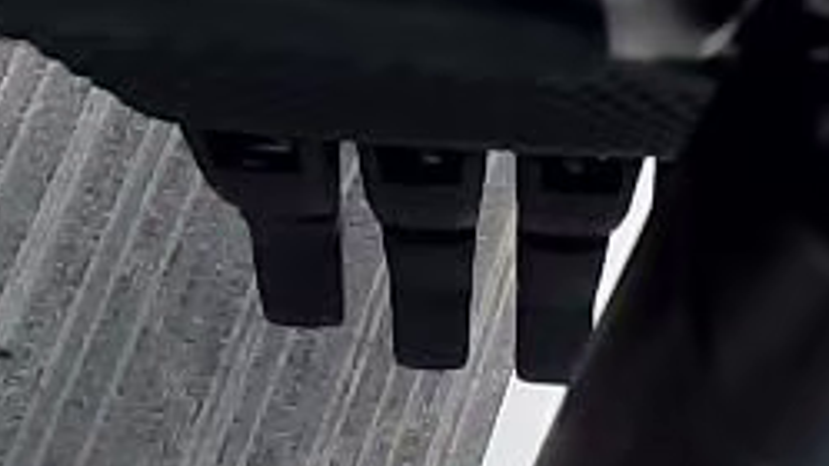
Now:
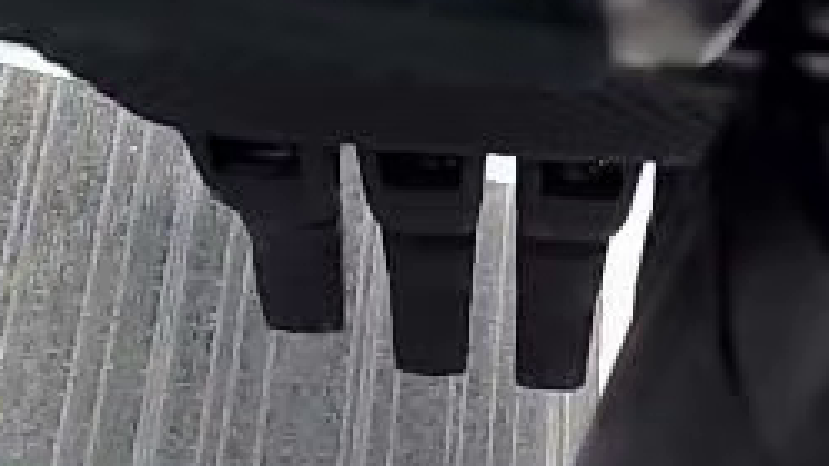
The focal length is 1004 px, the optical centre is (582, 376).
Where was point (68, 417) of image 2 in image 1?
out of view
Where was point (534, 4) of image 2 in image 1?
on the gripper
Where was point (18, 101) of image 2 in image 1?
out of view
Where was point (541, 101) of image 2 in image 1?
on the gripper
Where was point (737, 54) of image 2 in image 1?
on the gripper
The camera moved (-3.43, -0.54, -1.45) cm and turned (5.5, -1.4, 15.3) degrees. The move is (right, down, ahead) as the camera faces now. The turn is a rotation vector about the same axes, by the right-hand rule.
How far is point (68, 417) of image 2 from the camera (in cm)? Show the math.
In image 1: out of view, so can't triangulate
Depth ≈ 57.9 cm
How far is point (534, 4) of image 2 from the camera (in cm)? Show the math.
In image 1: it moves with the camera, so can't triangulate
Depth ≈ 5.8 cm
